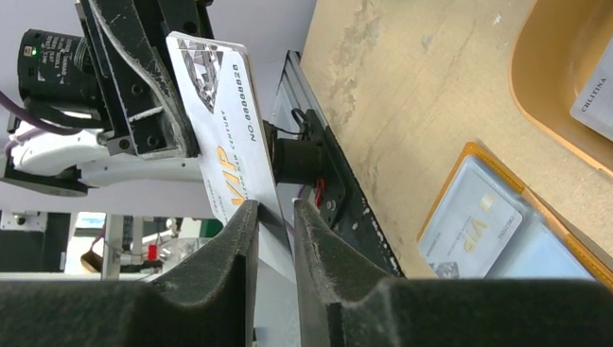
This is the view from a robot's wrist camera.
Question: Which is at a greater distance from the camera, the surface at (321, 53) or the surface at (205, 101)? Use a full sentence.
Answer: Between the surface at (321, 53) and the surface at (205, 101), the one lying at greater depth is the surface at (321, 53).

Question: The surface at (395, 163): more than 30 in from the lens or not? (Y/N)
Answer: N

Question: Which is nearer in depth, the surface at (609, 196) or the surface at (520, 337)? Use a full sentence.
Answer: Between the surface at (609, 196) and the surface at (520, 337), the one more in the foreground is the surface at (520, 337).

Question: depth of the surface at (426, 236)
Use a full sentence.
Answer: The surface at (426, 236) lies at roughly 13.4 in from the camera.

